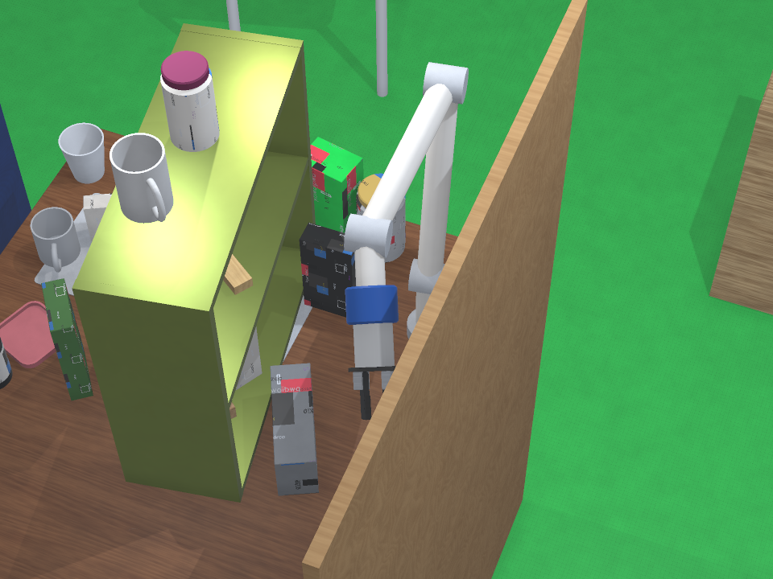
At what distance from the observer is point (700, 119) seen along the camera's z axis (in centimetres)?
398.8

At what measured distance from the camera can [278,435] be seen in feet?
7.620

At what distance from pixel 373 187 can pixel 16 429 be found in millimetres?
698

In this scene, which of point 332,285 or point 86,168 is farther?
point 86,168

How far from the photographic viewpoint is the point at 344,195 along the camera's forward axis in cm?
255.9

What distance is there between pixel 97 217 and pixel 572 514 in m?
1.265

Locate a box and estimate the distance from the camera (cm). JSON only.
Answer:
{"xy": [294, 429], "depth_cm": 232.8}

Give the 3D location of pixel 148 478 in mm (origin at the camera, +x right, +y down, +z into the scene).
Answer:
(-366, 290, 2357)

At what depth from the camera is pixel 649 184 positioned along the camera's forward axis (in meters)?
3.853

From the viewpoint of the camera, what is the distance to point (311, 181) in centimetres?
250.4

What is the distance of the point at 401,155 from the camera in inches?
84.13

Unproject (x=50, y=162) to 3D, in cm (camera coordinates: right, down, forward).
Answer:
(-85.7, -32.3, 390.9)

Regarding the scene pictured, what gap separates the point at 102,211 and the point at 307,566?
113.9 centimetres

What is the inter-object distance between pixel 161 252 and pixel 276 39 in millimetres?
424

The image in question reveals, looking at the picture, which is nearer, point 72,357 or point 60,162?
point 72,357

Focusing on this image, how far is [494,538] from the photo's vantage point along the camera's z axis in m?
3.040

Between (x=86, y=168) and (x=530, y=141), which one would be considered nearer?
(x=530, y=141)

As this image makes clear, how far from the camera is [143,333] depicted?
6.684 feet
